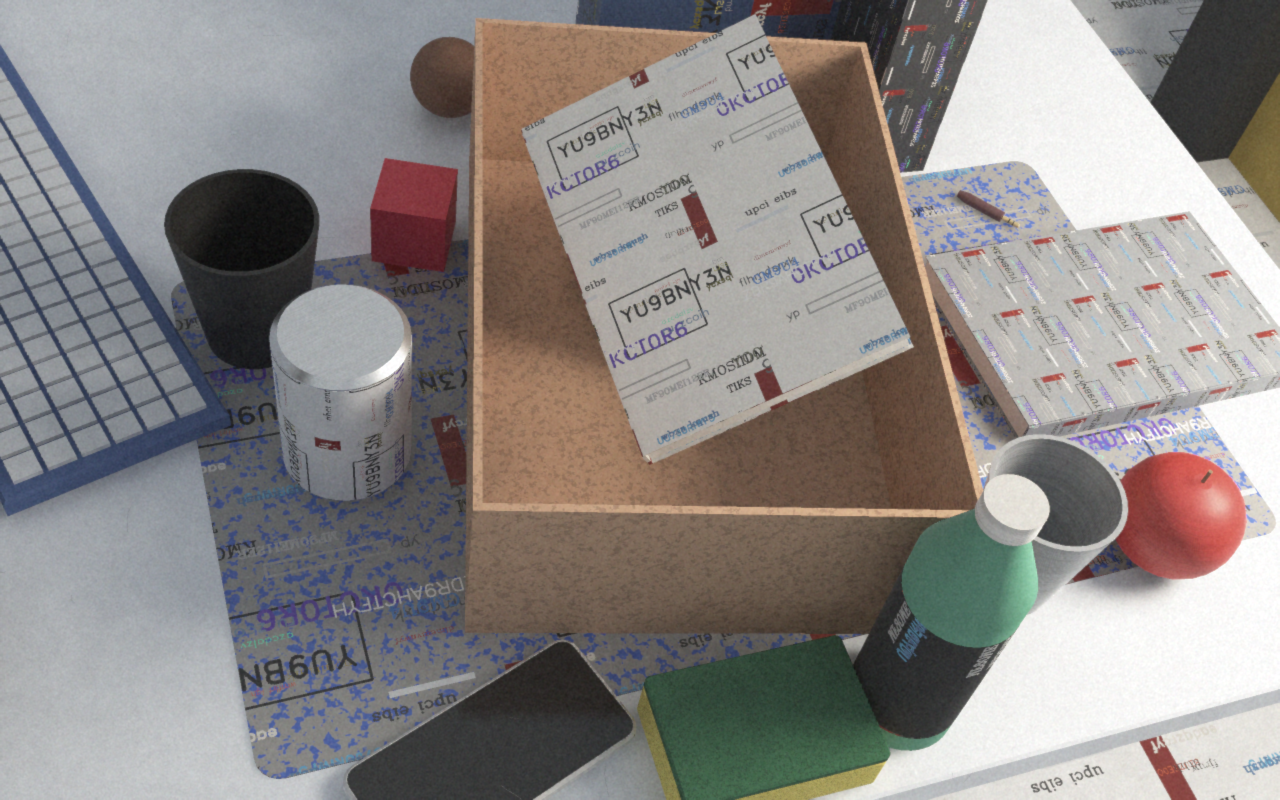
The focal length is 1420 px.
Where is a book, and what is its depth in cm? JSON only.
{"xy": [1106, 324], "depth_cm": 95.6}
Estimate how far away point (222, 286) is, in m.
0.791
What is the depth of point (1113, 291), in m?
0.977
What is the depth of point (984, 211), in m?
1.034
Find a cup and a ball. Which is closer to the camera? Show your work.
Cup: pixel (243, 240), depth ≈ 86.5 cm
Ball: pixel (444, 76), depth ≈ 98.7 cm
Depths: 86.5 < 98.7
Closer: cup
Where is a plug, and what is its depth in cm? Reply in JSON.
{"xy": [985, 208], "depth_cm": 103.3}
